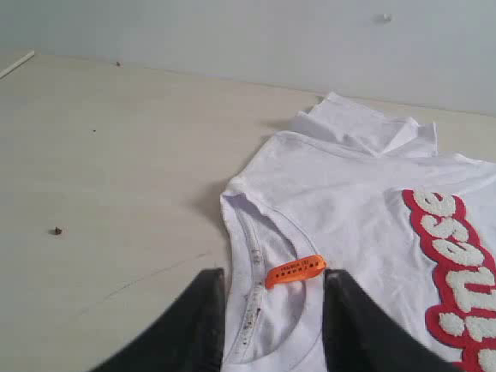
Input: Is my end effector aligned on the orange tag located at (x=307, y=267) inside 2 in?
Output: no
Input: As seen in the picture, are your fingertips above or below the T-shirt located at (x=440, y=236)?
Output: below
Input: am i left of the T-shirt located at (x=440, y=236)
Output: yes
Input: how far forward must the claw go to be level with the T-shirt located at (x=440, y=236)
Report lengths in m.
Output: approx. 0.271 m
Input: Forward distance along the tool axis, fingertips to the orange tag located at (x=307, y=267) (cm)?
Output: approx. 19.2 cm
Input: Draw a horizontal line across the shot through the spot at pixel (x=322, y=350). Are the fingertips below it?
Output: no
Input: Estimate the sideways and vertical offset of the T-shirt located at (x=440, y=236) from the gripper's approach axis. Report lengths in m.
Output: right 0.163 m, down 0.119 m
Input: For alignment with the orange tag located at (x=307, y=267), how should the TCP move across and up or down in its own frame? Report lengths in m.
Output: right 0.026 m, down 0.107 m
